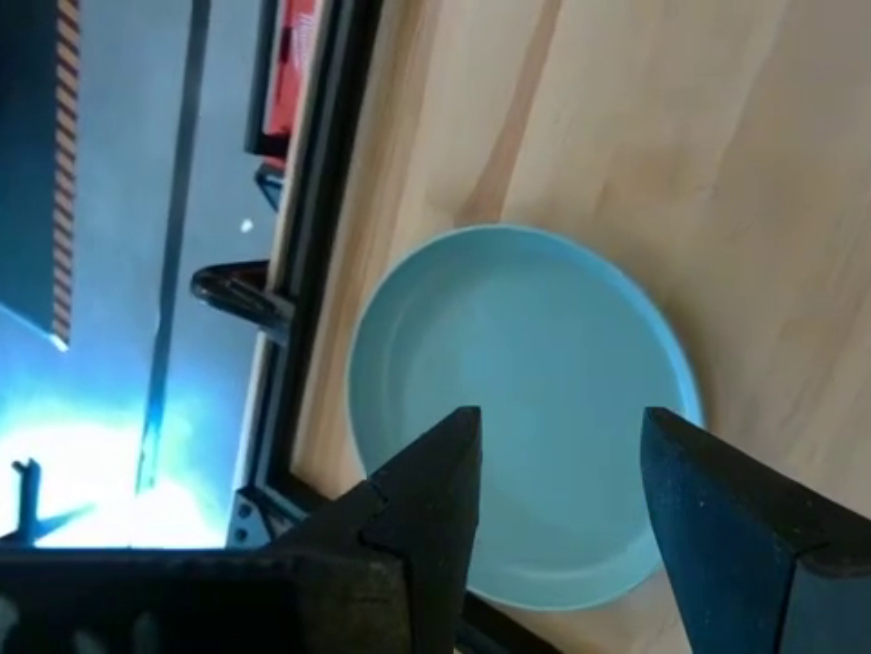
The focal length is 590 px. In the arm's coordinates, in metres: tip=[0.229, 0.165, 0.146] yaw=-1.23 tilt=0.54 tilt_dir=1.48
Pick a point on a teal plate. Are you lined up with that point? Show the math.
Teal plate: at (508, 327)
Spot straight below the gripper: (719, 334)
Error right in the image ≈ -0.099 m
Error up in the image ≈ -0.002 m
Image right, in the arm's axes = (cos(yaw), sin(yaw)) = (cos(-1.23), sin(-1.23)) = (0.334, -0.942)
Image up, in the arm's axes = (-sin(yaw), cos(yaw)) = (0.942, 0.334)
Move = error right × image right + error up × image up = -0.099 × (0.334, -0.942) + (-0.002) × (0.942, 0.334) = (-0.035, 0.093) m
New position = tip + move = (0.229, 0.165) + (-0.035, 0.093) = (0.194, 0.258) m
Distance to move = √((-0.035)² + 0.093²) = 0.099 m
Lined up (within 0.02 m)? 0.099 ≥ 0.02, so no
